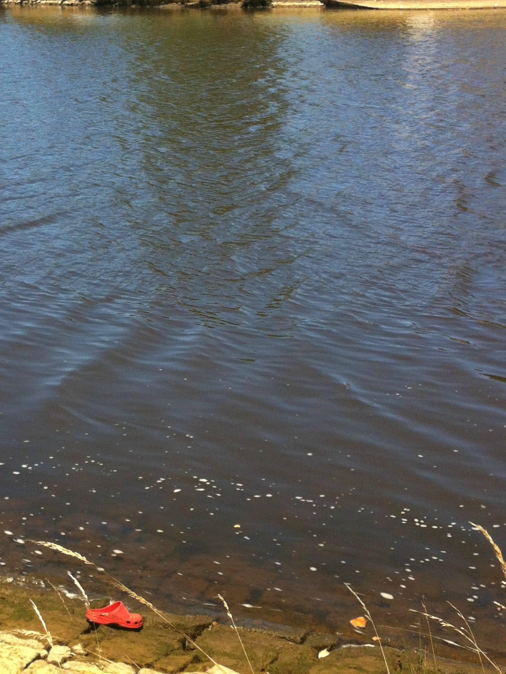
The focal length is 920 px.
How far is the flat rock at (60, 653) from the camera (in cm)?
504.7
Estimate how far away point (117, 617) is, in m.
5.559
